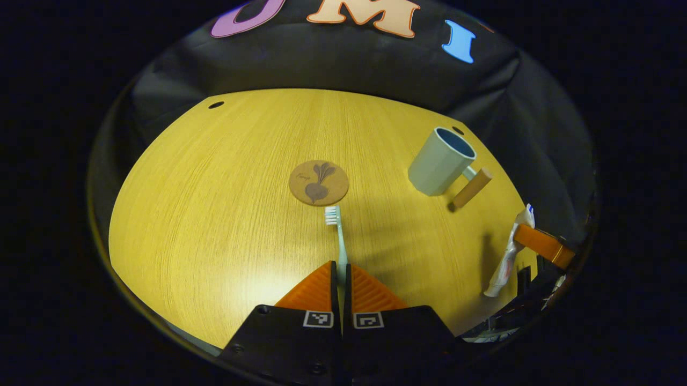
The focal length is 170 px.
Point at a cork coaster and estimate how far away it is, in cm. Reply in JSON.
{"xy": [318, 180], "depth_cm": 23.9}
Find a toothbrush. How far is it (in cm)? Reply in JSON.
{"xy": [333, 210], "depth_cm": 18.0}
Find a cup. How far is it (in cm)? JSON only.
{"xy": [447, 154], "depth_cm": 18.6}
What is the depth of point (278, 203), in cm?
20.8
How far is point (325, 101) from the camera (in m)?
0.42
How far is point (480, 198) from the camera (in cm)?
27.9
